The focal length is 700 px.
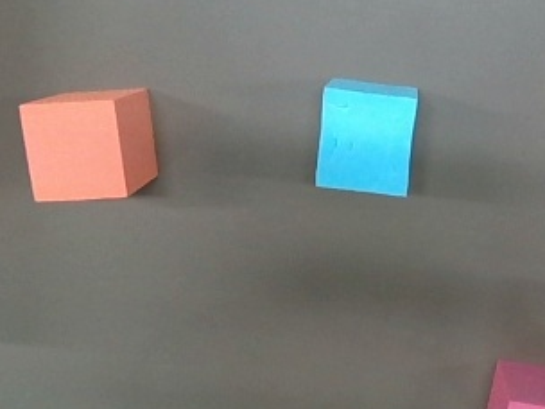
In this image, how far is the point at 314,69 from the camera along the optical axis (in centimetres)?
47.1

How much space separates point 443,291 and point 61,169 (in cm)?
27.1

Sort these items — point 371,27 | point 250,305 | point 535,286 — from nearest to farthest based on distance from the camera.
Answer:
point 371,27 → point 535,286 → point 250,305

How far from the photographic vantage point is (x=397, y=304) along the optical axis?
0.508 m

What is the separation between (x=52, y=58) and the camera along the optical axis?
0.501 m

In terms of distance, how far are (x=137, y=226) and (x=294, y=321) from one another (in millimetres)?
134

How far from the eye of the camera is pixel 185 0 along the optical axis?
0.474m

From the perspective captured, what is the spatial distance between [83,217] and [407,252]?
0.235 m

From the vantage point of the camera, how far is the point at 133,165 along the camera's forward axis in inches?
18.46

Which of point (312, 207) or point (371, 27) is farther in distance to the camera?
point (312, 207)

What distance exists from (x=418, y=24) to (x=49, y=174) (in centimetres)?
25.4

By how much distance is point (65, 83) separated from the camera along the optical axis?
504 mm

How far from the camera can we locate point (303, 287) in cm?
51.7

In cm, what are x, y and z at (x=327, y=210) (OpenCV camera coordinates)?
(4.0, 0.4, 49.7)

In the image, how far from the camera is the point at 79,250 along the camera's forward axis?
537mm

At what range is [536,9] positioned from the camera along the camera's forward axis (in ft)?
1.425

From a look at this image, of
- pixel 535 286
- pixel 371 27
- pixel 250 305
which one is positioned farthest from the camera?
pixel 250 305

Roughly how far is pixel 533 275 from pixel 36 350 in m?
0.378

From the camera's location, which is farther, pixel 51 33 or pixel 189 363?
pixel 189 363

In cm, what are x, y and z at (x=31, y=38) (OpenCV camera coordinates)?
(-16.0, -11.3, 49.9)

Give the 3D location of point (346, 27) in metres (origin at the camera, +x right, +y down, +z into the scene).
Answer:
(0.050, -0.118, 0.460)

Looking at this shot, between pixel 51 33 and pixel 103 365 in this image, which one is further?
pixel 103 365

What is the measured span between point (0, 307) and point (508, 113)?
400 mm
